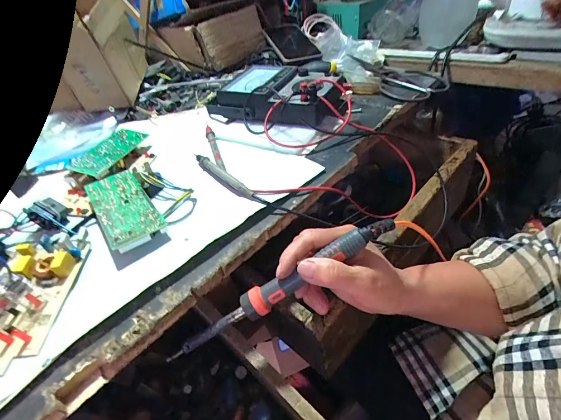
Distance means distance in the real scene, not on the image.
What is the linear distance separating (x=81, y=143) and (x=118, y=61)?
0.494 ft

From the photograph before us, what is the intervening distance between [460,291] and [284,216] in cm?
18.4

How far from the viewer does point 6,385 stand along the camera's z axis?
235mm

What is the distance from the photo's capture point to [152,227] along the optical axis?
31.4 centimetres

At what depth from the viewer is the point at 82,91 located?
20.56 inches

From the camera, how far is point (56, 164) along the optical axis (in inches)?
17.97

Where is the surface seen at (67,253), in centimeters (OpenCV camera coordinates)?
(-20.2, 4.2, 30.0)

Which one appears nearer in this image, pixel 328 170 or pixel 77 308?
pixel 77 308

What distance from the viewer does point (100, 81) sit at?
0.510 meters

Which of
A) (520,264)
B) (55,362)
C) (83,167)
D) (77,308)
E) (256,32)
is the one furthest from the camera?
(256,32)

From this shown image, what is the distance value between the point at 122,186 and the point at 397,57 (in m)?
0.512

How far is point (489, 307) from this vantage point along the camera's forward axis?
30.5 centimetres

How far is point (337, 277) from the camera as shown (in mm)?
254

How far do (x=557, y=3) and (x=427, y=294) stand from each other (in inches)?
19.41

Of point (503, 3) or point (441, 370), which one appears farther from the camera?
point (503, 3)

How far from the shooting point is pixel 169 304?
269 millimetres

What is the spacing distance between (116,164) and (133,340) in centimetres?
25.4

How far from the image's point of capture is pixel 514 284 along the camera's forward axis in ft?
0.993

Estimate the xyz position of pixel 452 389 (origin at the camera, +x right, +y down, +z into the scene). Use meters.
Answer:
(0.224, 0.233, 0.412)

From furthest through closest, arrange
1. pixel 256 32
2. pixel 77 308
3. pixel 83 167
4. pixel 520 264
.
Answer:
pixel 256 32 > pixel 83 167 > pixel 520 264 > pixel 77 308

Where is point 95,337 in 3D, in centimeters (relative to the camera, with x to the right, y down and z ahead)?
(-15.0, 10.4, 25.7)

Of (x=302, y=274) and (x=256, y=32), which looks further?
(x=256, y=32)

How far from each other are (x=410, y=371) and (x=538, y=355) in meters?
0.237
